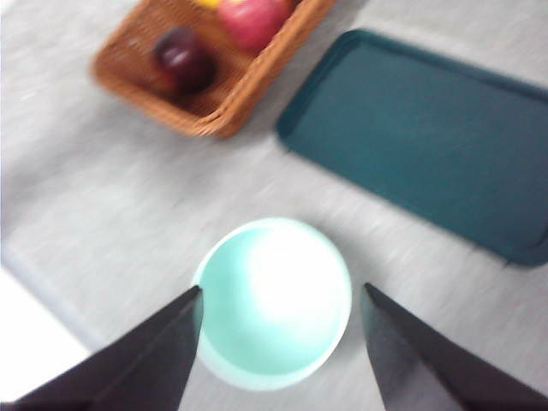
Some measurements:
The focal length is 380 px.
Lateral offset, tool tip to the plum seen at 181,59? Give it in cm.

Left 10.0 centimetres.

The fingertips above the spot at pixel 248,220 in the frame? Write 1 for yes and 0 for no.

0.

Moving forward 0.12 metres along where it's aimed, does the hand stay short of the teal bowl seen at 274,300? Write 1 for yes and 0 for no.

1

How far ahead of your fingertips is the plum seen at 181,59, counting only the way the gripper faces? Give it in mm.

313 millimetres.

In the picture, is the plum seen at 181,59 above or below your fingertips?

Above.

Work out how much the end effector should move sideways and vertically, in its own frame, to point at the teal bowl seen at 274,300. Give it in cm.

Left 0.6 centimetres, then down 11.7 centimetres.

